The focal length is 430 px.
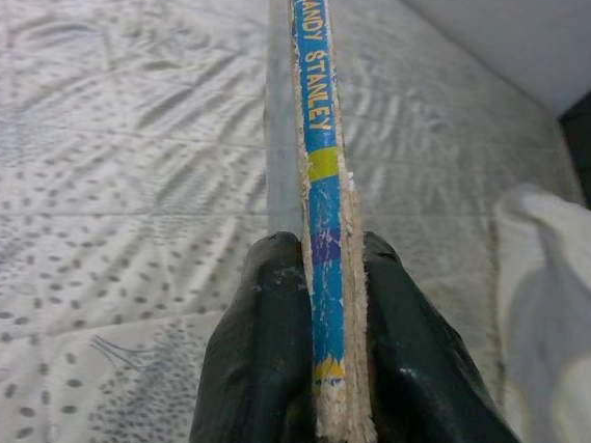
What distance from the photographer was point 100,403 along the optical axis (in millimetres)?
286

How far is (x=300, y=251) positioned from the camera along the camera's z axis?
0.250 feet

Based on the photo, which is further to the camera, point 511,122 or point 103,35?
point 511,122

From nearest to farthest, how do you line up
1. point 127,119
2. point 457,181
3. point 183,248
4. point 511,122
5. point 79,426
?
point 79,426, point 183,248, point 127,119, point 457,181, point 511,122

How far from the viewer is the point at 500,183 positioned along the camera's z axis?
82.6 centimetres

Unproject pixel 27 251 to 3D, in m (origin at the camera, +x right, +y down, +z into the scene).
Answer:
(-0.207, 0.023, 0.321)

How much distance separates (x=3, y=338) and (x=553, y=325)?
0.524m

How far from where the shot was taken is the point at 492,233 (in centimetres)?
70.0

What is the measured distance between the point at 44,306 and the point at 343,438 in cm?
31.1

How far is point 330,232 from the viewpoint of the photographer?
73mm

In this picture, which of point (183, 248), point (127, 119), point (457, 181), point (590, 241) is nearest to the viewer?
point (183, 248)

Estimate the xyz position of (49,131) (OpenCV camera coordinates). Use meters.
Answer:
(-0.231, -0.085, 0.392)

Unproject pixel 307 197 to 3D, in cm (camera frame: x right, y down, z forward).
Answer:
(0.2, -0.4, 7.9)

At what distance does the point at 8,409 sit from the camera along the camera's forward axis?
26.1cm

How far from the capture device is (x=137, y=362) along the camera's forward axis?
0.312m

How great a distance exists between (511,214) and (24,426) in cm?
64.1

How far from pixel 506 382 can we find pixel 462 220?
0.267 metres

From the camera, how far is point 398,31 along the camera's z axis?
1.053 meters

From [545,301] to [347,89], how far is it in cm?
45.1

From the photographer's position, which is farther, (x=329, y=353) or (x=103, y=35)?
(x=103, y=35)

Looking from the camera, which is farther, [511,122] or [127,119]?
[511,122]

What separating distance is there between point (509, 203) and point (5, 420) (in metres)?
0.671

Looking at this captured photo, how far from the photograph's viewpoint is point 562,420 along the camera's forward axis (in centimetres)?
39.9
